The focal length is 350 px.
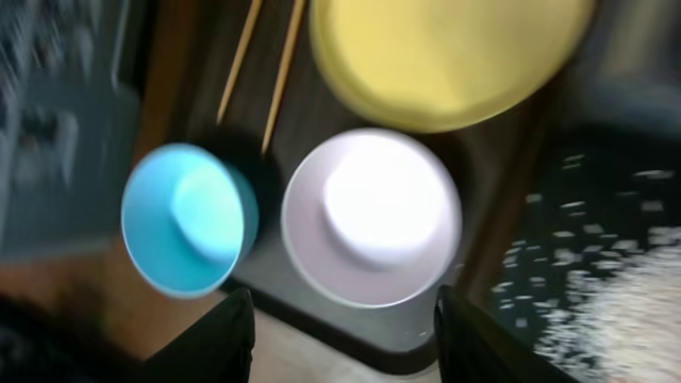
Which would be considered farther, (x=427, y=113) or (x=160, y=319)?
(x=160, y=319)

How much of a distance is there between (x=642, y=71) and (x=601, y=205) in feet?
0.299

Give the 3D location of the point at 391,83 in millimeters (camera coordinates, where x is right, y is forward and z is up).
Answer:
(42, 271, 83)

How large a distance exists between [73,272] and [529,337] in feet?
1.483

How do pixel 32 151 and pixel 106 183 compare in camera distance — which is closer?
pixel 32 151

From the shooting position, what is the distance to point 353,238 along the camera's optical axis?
0.921 feet

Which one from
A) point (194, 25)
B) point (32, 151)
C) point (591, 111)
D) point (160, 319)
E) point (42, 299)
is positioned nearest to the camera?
point (591, 111)

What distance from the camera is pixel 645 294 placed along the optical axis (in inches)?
9.01

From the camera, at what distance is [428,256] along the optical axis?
24.5 centimetres

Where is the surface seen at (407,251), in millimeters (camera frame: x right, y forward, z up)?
(53, 265, -47)

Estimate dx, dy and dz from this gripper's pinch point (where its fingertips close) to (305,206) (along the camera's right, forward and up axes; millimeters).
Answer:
(-24, 173, 22)

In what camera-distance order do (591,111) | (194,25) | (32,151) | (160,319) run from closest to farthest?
(591,111) < (32,151) < (194,25) < (160,319)

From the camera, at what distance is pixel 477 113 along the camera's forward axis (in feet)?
0.808

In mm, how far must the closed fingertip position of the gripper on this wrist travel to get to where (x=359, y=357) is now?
220

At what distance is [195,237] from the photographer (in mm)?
326

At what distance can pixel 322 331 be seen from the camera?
0.295 meters

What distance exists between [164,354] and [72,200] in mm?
324

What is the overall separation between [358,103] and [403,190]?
76 mm

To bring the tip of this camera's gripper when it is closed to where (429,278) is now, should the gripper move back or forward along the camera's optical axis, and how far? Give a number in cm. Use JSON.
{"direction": "forward", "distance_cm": 13.4}

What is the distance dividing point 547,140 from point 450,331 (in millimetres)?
218

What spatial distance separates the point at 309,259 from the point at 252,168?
0.102 metres

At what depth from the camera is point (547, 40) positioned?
23.2 centimetres

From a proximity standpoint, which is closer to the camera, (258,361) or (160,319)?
(258,361)

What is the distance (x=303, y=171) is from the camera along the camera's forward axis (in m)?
0.253

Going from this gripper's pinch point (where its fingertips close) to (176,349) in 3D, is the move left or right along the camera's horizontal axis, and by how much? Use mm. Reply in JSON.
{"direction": "left", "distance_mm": 30}

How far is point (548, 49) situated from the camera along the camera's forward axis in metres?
0.230

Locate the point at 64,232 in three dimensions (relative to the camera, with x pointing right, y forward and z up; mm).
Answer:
(-249, 311, -39)
